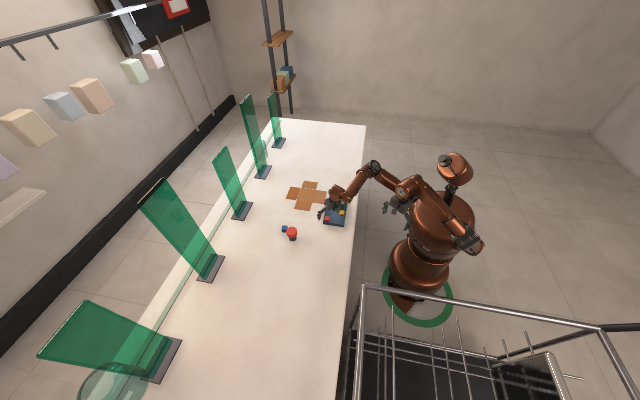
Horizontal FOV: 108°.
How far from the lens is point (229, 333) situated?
46.67 inches

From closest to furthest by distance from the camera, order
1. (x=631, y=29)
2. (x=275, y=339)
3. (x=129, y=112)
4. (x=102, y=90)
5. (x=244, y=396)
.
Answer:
(x=244, y=396), (x=275, y=339), (x=102, y=90), (x=129, y=112), (x=631, y=29)

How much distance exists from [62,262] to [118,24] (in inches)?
93.15

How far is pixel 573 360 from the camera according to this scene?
178.3 cm

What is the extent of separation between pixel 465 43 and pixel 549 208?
2.471 meters

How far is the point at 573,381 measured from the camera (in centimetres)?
169.9

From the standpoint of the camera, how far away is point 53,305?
208.5 centimetres

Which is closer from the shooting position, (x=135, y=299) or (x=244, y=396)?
(x=244, y=396)

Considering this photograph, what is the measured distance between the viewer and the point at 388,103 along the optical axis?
4.126 m

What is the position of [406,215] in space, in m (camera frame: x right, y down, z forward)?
(0.446, 0.080, 1.203)

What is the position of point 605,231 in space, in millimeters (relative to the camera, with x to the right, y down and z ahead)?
(3136, 346, 2565)

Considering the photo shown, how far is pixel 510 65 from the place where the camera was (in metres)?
3.394

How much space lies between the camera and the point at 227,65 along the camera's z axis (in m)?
4.182

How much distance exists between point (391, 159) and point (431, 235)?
2176 millimetres

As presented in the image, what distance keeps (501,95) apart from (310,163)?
3619mm

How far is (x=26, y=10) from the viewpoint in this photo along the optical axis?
176.0cm

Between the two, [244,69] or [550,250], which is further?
[244,69]

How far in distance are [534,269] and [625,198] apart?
1924 mm

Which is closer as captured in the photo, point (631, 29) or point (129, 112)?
point (129, 112)

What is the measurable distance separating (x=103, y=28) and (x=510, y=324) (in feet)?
15.088

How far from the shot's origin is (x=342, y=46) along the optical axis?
11.893 feet

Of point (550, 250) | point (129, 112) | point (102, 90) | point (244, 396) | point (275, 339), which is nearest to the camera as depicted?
point (244, 396)

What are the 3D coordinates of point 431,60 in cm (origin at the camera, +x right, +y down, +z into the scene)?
(168.8, -211.2, 353.5)
